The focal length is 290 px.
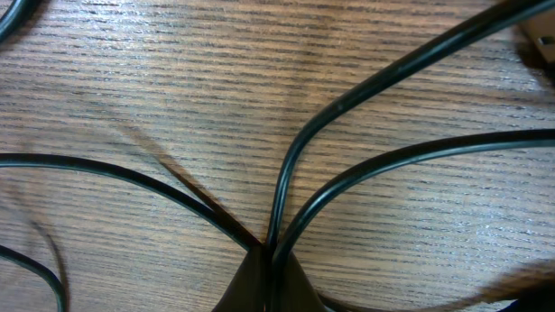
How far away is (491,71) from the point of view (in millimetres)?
66

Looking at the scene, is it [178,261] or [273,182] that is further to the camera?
[178,261]

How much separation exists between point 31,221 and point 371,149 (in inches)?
4.89

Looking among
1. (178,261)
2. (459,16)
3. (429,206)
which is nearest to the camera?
(459,16)

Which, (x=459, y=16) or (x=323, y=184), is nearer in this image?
(x=459, y=16)

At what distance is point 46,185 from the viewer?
0.098m

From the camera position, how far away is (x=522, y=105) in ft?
0.224

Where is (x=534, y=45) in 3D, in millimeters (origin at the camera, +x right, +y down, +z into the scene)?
(54, -23, 62)

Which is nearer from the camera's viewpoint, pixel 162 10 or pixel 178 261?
pixel 162 10

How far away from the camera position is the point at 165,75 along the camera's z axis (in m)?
0.075

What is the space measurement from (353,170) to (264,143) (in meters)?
0.025

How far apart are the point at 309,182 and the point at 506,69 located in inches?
2.09

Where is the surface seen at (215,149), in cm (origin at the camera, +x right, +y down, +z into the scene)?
(-1.8, -0.2, 8.3)

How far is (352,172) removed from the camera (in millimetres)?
79

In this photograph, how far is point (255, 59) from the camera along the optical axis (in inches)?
2.77

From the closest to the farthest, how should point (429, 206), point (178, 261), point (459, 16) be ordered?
point (459, 16) < point (429, 206) < point (178, 261)

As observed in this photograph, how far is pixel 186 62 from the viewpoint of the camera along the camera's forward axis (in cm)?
7.3

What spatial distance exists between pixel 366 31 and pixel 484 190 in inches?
2.11

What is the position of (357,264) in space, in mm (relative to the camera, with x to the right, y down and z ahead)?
(27, 36, 98)

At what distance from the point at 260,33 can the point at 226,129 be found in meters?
0.027

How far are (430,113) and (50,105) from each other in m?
0.104

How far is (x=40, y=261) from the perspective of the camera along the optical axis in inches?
4.66

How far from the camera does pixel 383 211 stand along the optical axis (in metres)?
0.086
